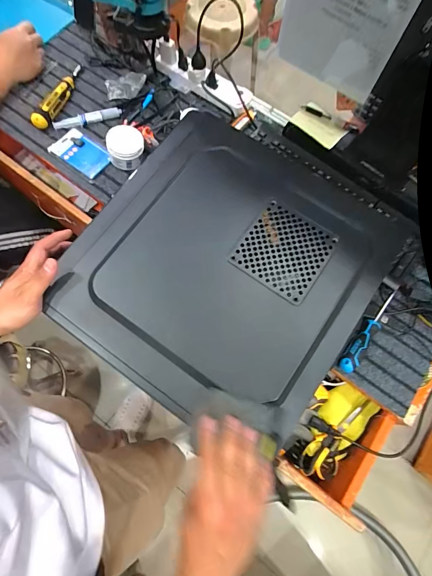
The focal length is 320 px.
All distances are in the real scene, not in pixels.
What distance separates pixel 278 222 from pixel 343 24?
0.443m

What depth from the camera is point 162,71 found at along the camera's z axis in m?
0.826

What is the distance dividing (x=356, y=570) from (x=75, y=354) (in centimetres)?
134.1

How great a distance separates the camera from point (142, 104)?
78.2cm

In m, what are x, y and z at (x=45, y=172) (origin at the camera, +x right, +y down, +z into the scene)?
(-0.494, -0.334, 0.922)

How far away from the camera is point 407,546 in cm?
128.4

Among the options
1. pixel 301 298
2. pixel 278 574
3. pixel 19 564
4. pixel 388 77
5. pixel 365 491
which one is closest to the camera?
pixel 19 564

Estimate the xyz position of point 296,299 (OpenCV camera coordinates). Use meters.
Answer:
(0.111, 0.016, 0.442)

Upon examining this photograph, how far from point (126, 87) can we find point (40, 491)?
83.0 cm

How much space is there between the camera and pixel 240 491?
35.4cm

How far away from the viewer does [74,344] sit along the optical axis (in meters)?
1.333

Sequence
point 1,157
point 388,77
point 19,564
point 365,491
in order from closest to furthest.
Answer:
point 19,564
point 388,77
point 1,157
point 365,491

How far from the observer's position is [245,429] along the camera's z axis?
0.389m

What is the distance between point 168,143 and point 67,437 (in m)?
0.477

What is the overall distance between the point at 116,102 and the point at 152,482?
840 millimetres

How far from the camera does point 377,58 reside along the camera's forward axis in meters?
0.601

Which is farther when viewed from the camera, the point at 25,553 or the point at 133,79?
the point at 133,79

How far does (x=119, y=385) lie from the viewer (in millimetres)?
1250

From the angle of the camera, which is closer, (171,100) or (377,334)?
(377,334)

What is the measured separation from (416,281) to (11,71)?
1.027 meters

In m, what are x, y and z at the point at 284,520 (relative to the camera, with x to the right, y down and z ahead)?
(0.246, 0.842, 1.154)

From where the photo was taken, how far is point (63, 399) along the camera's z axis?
0.735 meters

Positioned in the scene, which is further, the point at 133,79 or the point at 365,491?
the point at 365,491
